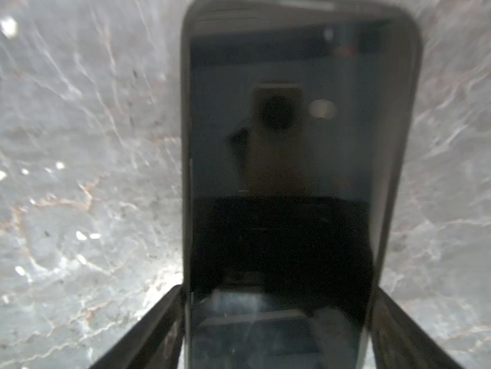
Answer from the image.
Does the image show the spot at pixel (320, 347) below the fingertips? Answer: Yes.
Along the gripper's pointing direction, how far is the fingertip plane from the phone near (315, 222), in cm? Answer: The forward offset of the phone near (315, 222) from the gripper's fingertips along the gripper's axis is 0.9 centimetres.
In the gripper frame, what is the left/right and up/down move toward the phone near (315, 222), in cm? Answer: Getting the TCP in line with the phone near (315, 222) takes 1.6 centimetres to the right and 2.9 centimetres up.
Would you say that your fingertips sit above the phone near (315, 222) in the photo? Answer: No.
